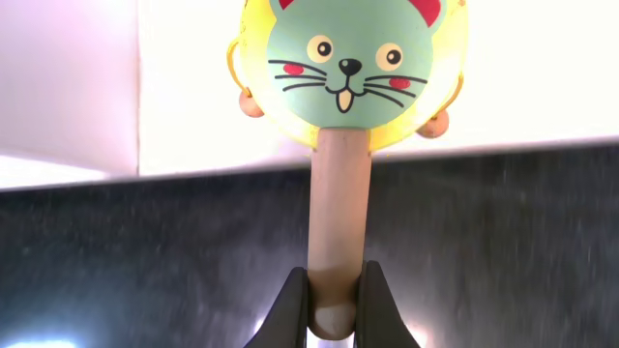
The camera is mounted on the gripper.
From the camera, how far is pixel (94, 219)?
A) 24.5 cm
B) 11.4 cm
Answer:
A
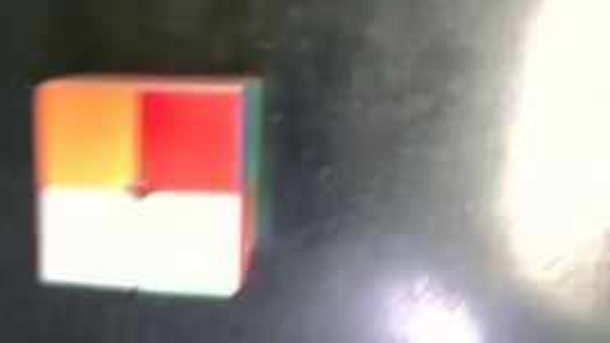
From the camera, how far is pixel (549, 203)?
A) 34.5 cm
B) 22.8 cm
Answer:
B
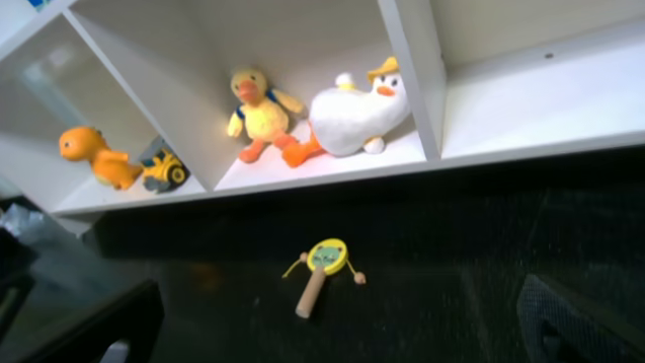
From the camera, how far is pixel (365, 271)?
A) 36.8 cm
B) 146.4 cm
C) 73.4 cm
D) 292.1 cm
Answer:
A
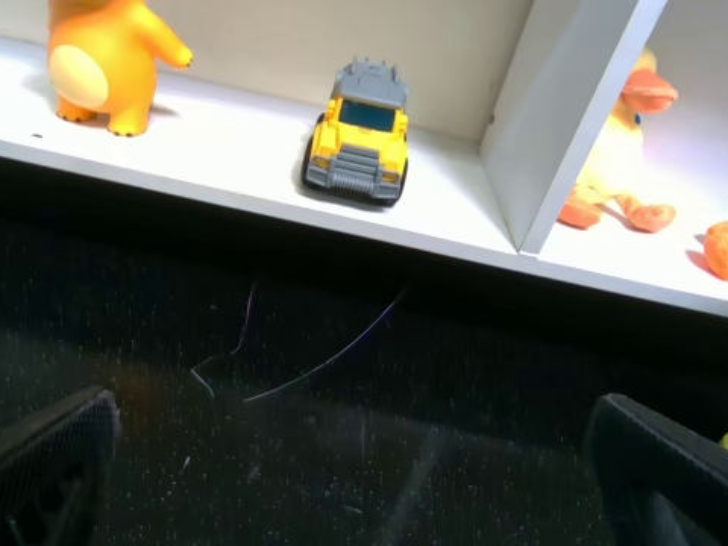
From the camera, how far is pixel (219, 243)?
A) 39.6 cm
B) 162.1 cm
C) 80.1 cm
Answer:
A
